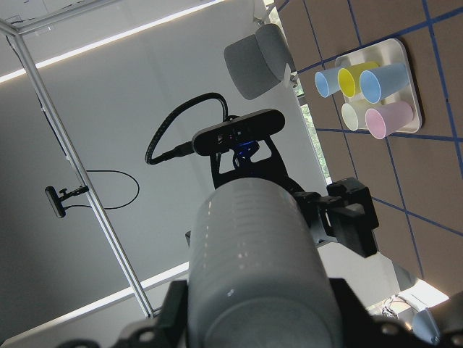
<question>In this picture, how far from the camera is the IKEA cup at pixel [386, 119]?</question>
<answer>I'd say 754 mm.</answer>
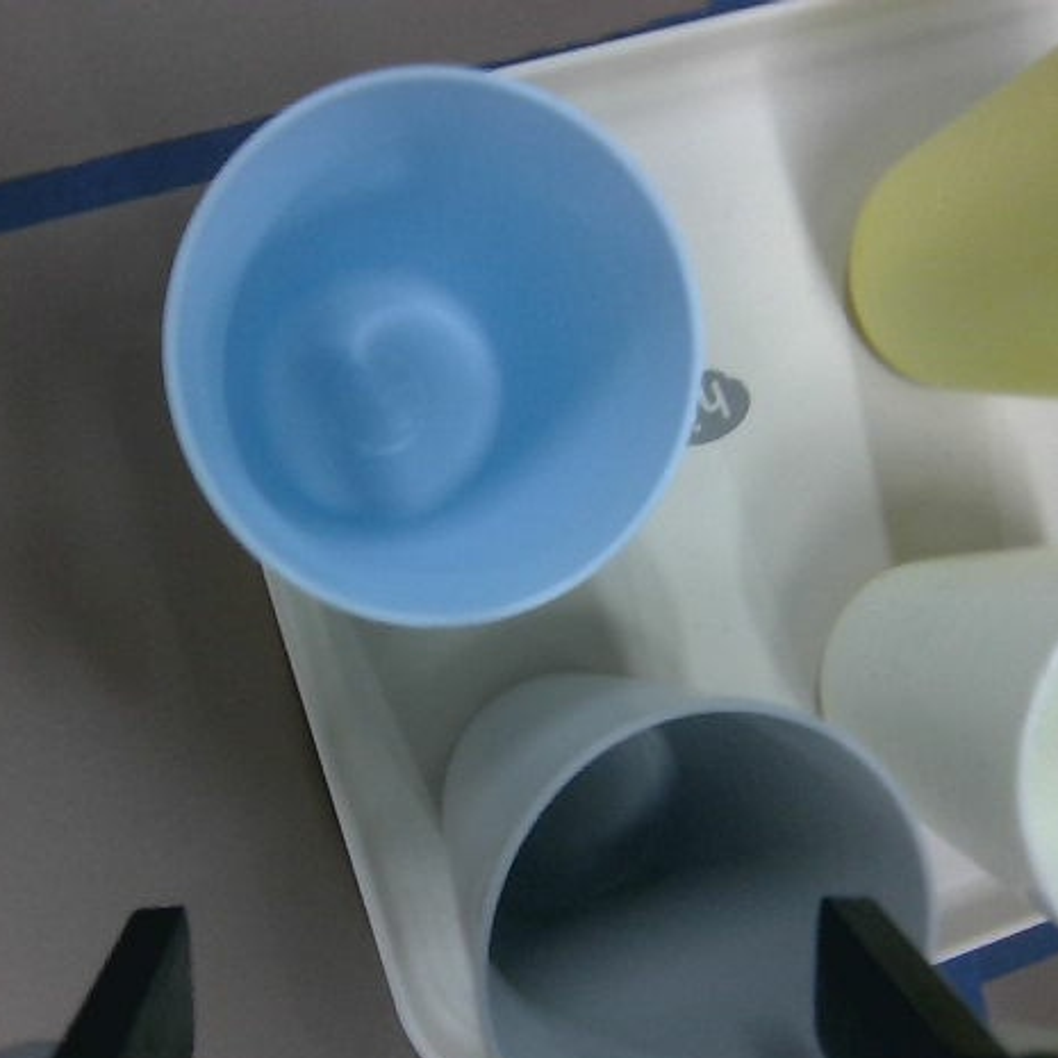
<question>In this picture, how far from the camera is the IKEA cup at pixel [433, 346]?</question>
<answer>I'd say 227 mm.</answer>
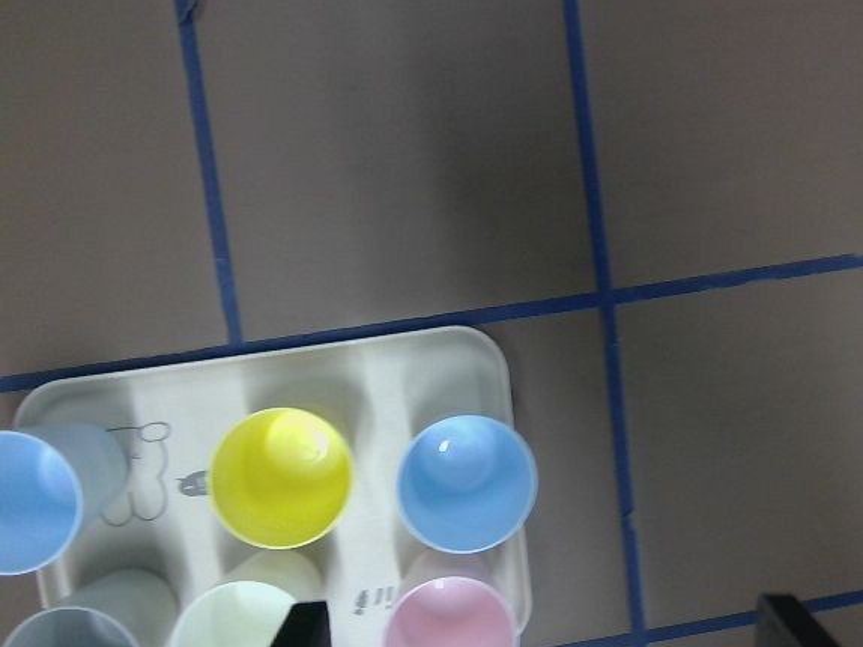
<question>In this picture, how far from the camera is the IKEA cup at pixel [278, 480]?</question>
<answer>I'd say 434 mm.</answer>
